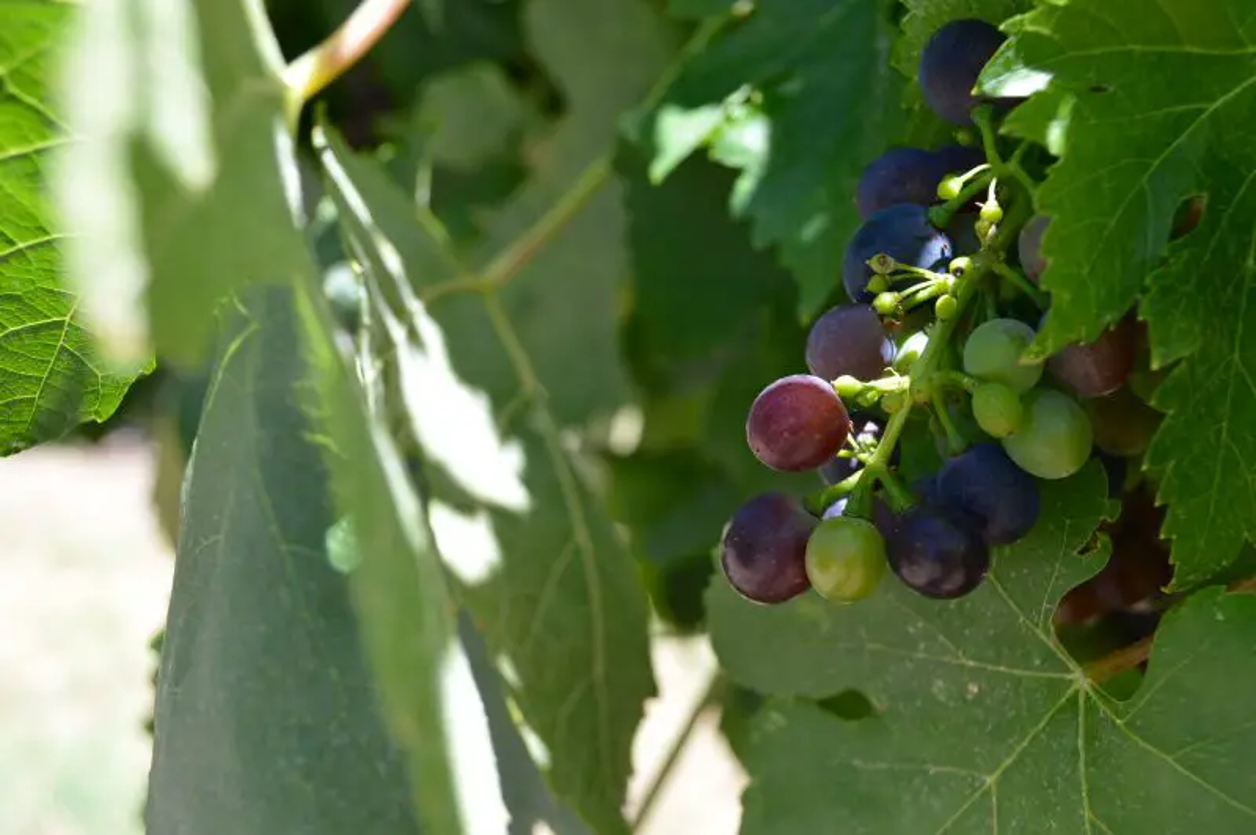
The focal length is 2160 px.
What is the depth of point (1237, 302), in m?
0.289
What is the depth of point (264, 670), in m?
0.289
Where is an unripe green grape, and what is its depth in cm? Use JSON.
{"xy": [1051, 437], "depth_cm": 29.1}
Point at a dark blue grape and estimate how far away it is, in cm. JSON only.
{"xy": [934, 553], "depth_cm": 29.0}
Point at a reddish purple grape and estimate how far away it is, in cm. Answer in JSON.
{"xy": [768, 548], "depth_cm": 30.2}
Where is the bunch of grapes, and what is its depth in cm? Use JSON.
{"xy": [933, 374], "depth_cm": 29.2}
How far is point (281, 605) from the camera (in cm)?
28.7
